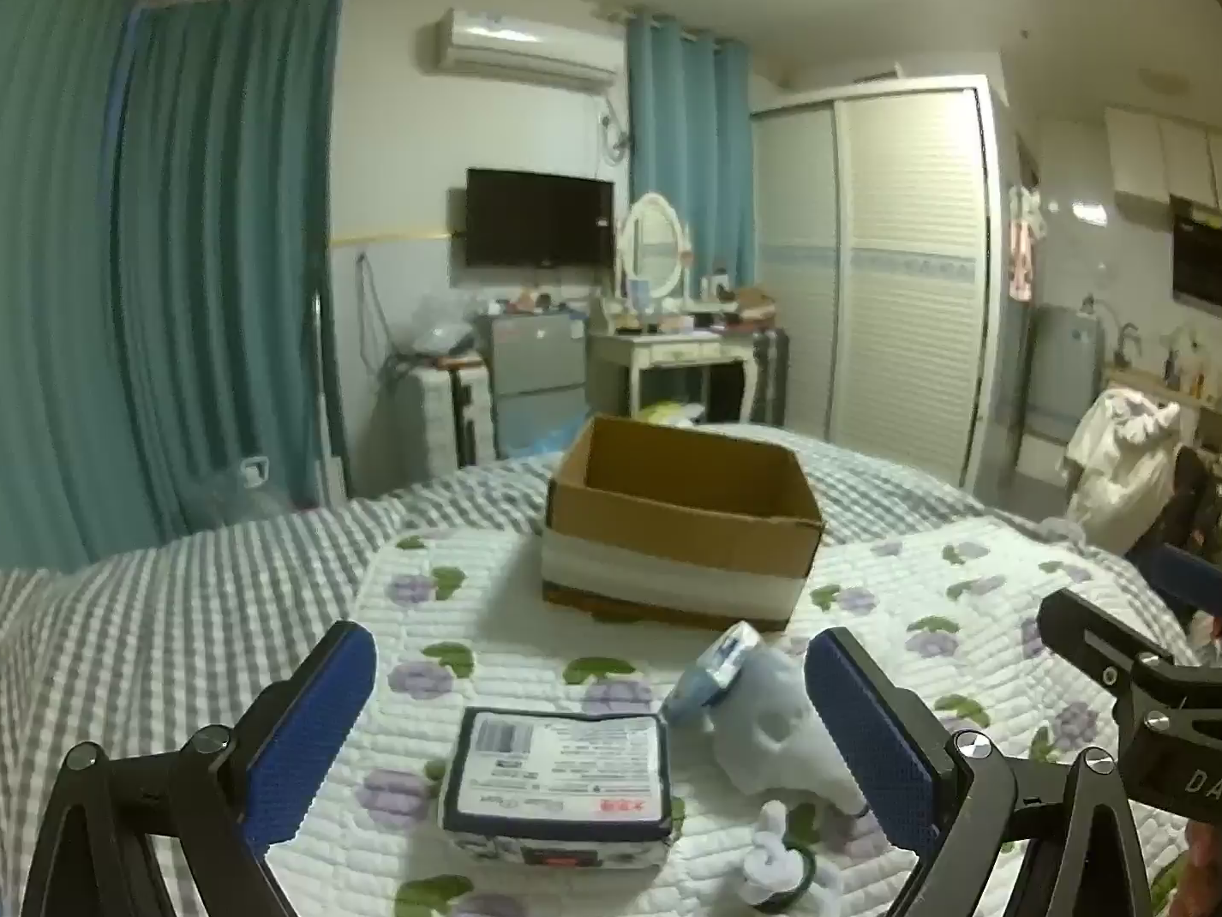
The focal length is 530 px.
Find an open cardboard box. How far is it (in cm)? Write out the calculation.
Position in the image: (679, 518)
Endpoints: (546, 507), (818, 548)
Apparent size = √((818 - 546)² + (548 - 507)²) = 275 px
Actual size ≈ 20.6 cm
Depth = focal length · actual size / apparent size = 530 · 20.6 / 275 = 39.7 cm
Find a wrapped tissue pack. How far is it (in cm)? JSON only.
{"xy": [558, 782], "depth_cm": 22.6}
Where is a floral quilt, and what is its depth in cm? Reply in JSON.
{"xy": [486, 615], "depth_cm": 40.7}
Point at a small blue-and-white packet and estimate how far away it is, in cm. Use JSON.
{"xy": [718, 662], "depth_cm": 28.5}
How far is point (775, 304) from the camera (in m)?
2.394
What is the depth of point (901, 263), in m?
1.935
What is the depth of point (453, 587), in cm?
43.4
